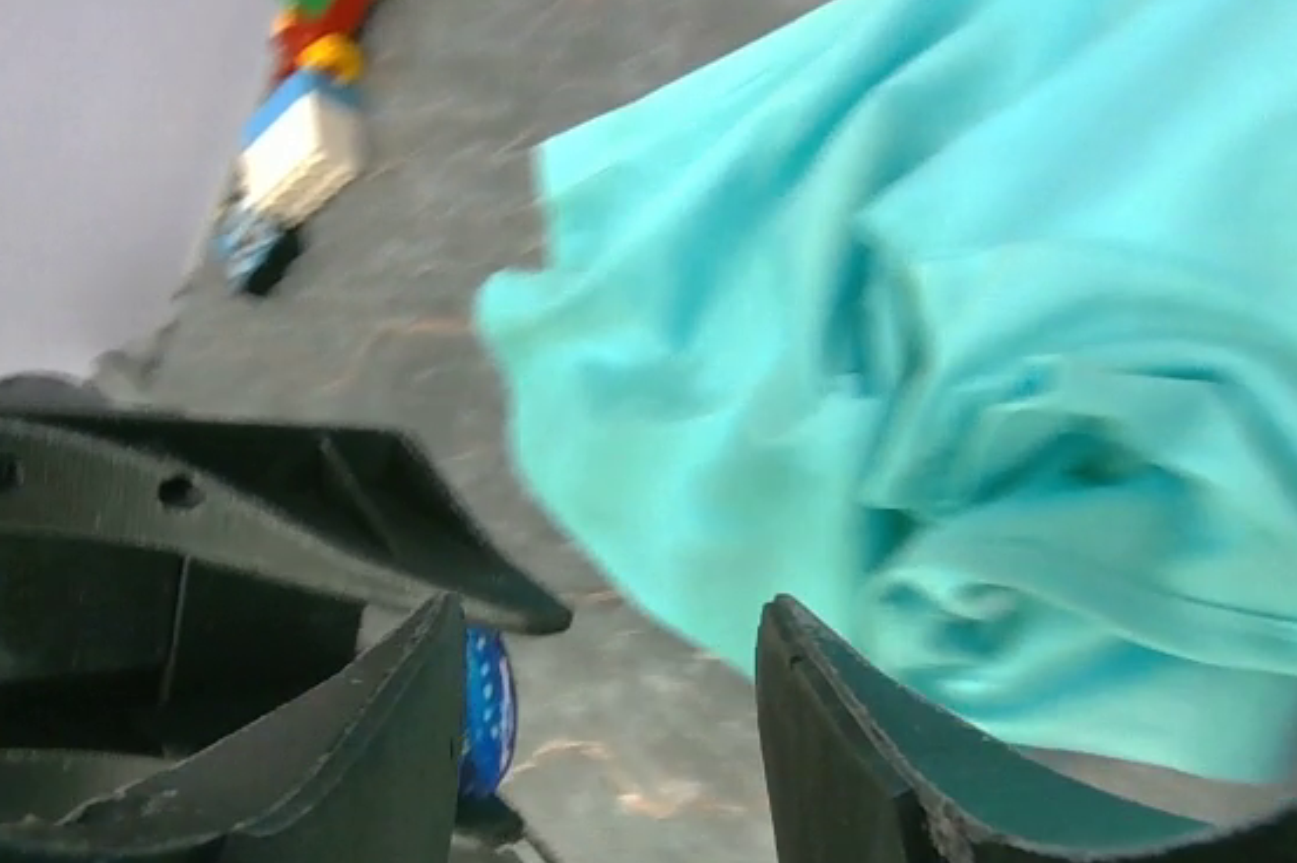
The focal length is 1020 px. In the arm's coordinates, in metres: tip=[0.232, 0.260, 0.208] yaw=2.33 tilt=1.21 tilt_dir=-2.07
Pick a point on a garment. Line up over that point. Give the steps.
Garment: pixel (1058, 338)
Where the gripper would land: (957, 655)
Offset right in the image ~ 0.031 m
Offset up in the image ~ 0.075 m
Image right, in the arm's axes = (cos(yaw), sin(yaw)) = (cos(2.33), sin(2.33)) = (-0.688, 0.725)
Image up, in the arm's axes = (-sin(yaw), cos(yaw)) = (-0.725, -0.688)
Move = offset right * image right + offset up * image up = 0.031 * (-0.688, 0.725) + 0.075 * (-0.725, -0.688) = (-0.076, -0.029) m
Goal = tip + move = (0.232, 0.260) + (-0.076, -0.029) = (0.156, 0.231) m
Distance to move = sqrt((-0.076)**2 + (-0.029)**2) = 0.081 m
Lined up to begin with (within 0.02 m)? 0.081 >= 0.02, so no
